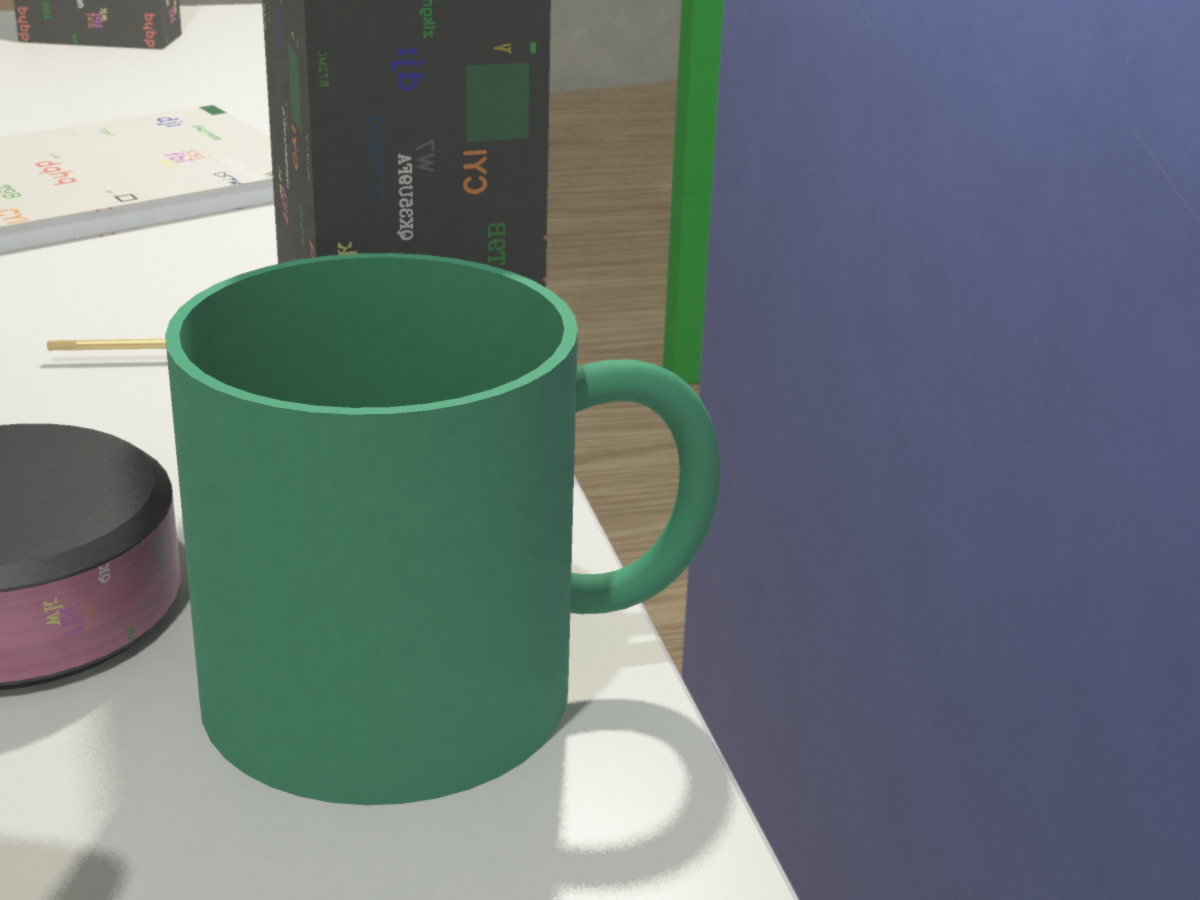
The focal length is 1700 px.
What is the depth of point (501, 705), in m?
0.382
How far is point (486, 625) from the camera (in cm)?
36.9
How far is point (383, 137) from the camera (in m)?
0.432
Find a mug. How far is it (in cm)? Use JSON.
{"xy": [399, 522], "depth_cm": 34.8}
